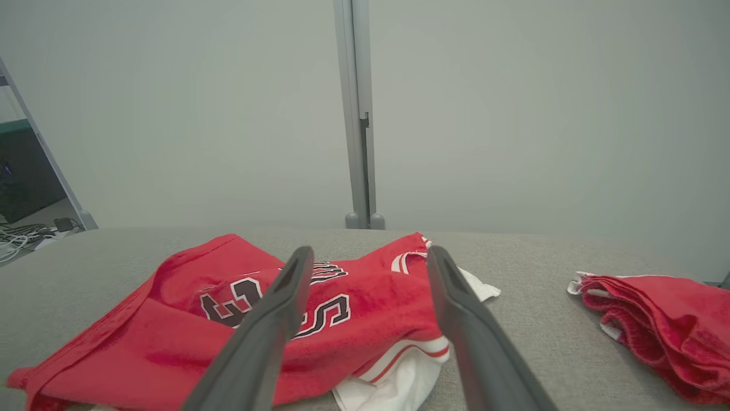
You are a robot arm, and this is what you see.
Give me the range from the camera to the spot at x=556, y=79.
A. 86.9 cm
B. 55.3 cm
B
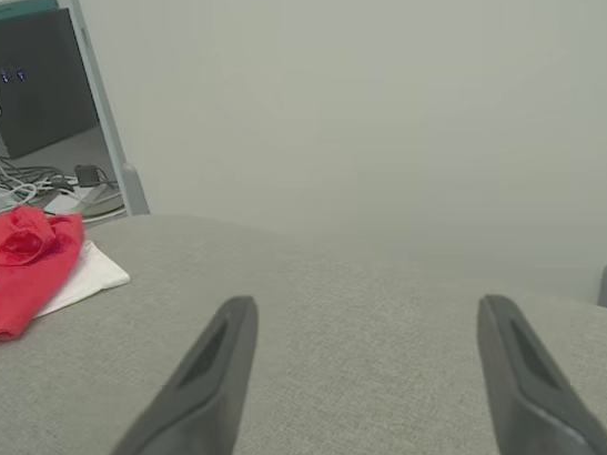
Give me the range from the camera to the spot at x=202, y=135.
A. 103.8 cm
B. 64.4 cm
A
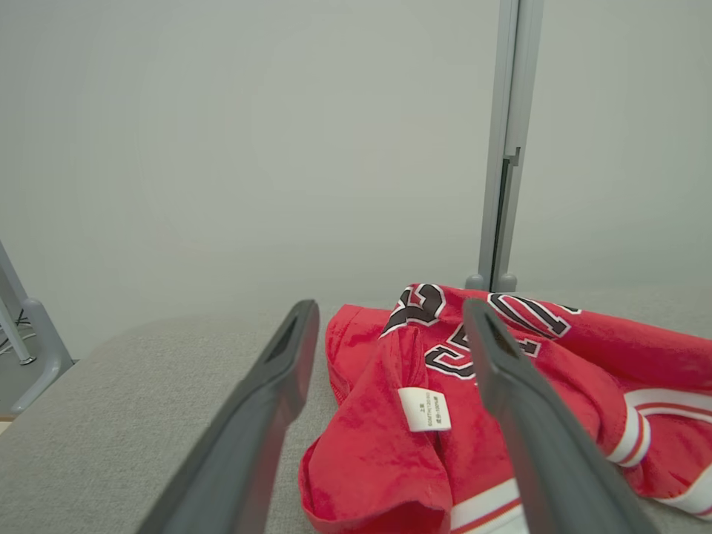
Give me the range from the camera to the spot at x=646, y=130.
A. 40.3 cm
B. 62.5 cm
B
